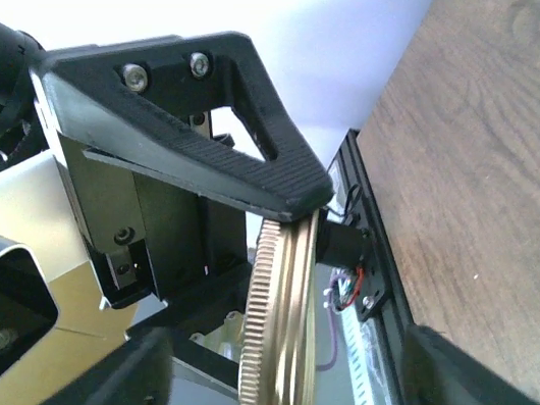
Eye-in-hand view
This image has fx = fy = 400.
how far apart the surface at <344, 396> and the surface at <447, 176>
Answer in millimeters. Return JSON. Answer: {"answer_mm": 299}
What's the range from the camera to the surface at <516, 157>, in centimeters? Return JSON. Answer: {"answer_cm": 33.7}
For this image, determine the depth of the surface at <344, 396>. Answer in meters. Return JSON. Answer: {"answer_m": 0.497}
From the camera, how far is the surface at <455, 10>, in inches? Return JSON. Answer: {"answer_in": 20.0}
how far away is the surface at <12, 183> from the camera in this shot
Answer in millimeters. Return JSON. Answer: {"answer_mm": 143}
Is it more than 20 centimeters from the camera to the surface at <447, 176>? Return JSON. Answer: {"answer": true}
